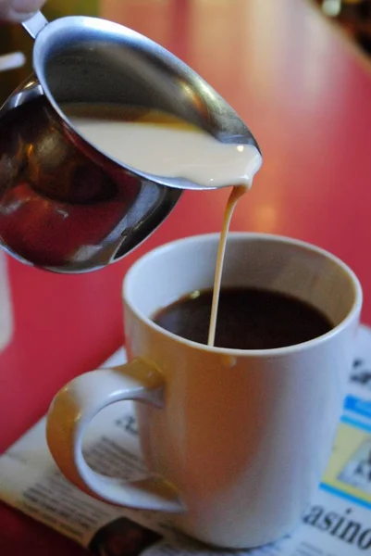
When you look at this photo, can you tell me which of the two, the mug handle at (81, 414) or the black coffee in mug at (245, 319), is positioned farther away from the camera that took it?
It would be the black coffee in mug.
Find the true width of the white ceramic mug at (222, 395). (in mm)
77 mm
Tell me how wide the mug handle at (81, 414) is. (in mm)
Maybe 39 mm.
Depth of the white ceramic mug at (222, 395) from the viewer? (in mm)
Maybe 366 mm.
